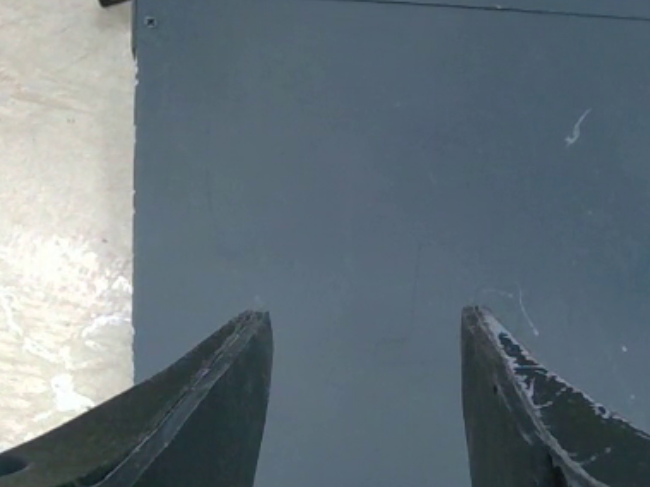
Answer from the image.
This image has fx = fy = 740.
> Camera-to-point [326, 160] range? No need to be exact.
Approximately 12 inches
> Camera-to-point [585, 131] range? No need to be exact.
Approximately 12 inches
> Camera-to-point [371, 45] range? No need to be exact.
Approximately 12 inches
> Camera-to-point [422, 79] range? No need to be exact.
Approximately 12 inches
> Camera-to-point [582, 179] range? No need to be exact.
Approximately 12 inches
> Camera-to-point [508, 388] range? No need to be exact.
Approximately 4 inches
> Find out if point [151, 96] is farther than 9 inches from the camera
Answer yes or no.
Yes
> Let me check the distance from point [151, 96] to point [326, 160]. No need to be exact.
Approximately 3 inches
